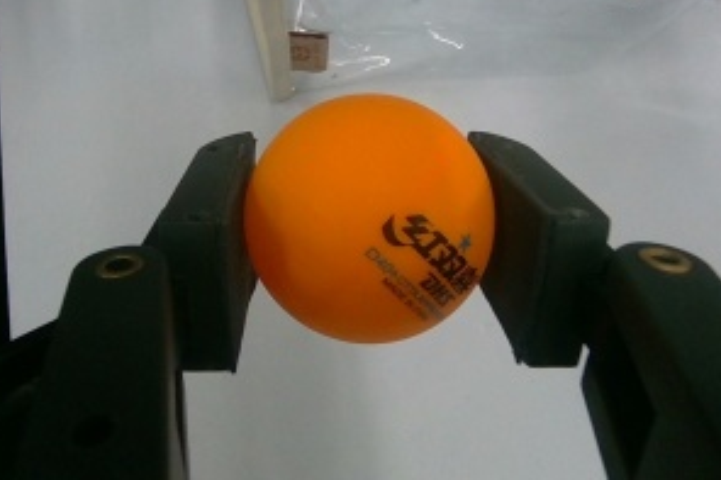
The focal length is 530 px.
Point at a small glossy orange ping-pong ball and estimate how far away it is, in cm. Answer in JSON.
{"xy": [371, 210], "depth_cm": 8.3}
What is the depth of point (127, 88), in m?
0.298
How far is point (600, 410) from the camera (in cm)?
7.3
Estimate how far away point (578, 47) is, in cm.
27.2
